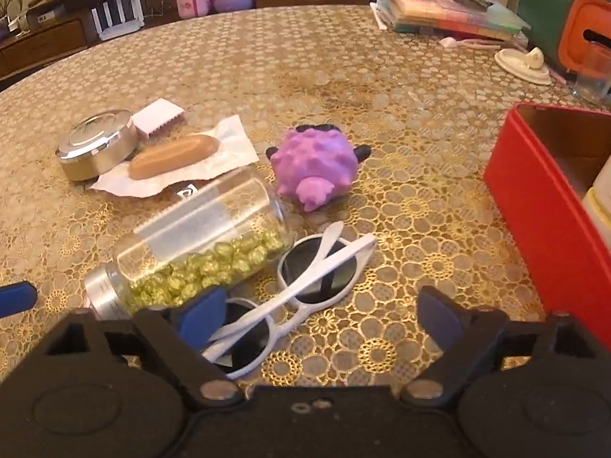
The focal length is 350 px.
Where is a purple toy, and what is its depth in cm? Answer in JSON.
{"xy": [316, 164], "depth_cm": 19.1}
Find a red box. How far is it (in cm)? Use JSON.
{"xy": [571, 153], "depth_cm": 24.5}
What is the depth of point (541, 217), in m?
0.18
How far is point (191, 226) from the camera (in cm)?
15.1
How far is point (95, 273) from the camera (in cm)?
13.7
